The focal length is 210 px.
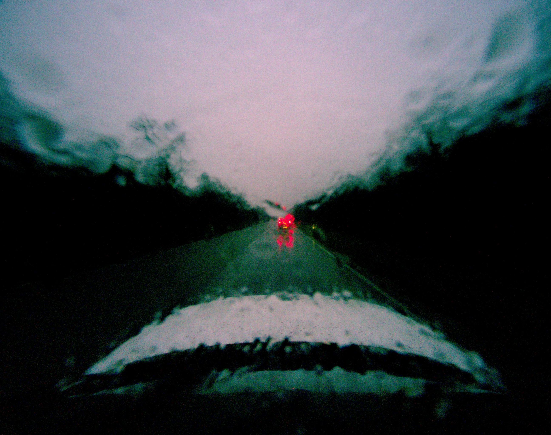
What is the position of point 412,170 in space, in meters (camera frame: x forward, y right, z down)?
(12.39, 8.01, -2.74)

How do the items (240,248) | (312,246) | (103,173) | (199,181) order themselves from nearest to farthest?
1. (240,248)
2. (103,173)
3. (312,246)
4. (199,181)

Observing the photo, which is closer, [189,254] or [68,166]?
[189,254]

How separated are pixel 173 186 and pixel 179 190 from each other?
5.34 ft

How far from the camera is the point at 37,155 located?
910 centimetres

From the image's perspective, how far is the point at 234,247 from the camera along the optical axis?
10.7 meters

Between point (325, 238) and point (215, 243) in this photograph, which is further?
point (325, 238)

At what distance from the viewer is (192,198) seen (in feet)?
88.5

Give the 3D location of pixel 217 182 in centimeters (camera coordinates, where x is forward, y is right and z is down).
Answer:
(3602, -1073, -577)

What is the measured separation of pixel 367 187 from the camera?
57.5 ft

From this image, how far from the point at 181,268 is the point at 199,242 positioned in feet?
24.0

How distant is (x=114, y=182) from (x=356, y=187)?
19.2 meters

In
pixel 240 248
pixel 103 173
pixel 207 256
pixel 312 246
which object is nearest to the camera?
pixel 207 256

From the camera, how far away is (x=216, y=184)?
35.9 m

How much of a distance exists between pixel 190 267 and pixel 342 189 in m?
21.6

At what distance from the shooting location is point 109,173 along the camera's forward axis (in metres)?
13.6

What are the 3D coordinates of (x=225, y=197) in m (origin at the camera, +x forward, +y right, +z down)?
(37.87, -9.90, -3.42)

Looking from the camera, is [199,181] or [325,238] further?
[199,181]

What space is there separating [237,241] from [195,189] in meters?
17.9

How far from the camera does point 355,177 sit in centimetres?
1779

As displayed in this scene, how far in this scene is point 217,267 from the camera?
6.61 metres

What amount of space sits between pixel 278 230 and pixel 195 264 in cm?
1624

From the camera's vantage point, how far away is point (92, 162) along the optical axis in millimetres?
12096
